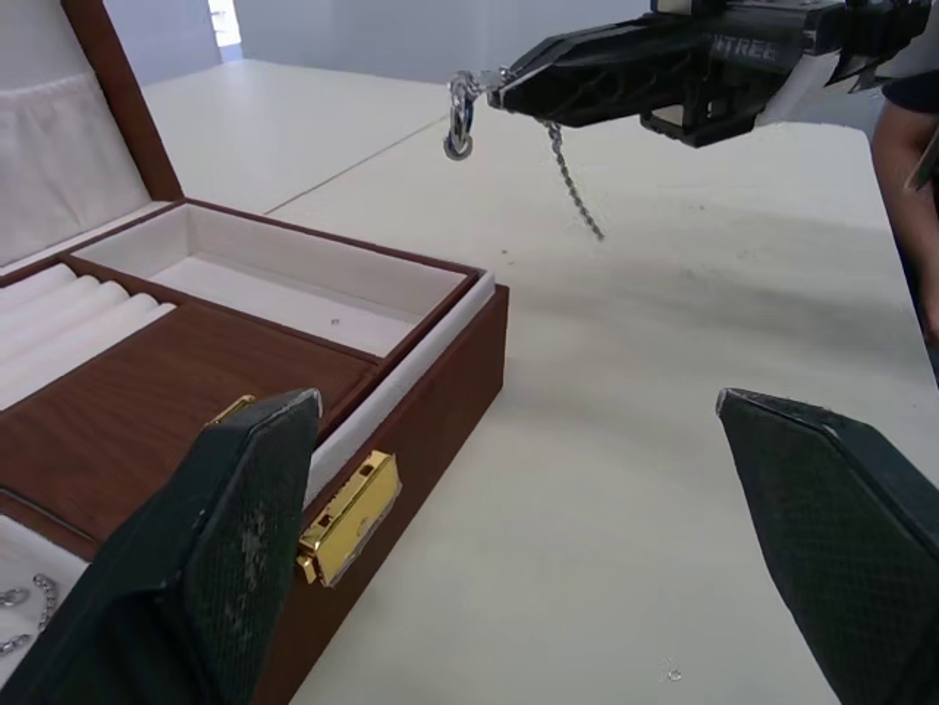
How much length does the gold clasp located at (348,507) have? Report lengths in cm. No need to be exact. End to end, the gold clasp located at (348,507) spans about 4 cm.
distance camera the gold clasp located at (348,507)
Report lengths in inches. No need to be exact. From the lens, the gold clasp located at (348,507) is about 6 in away.
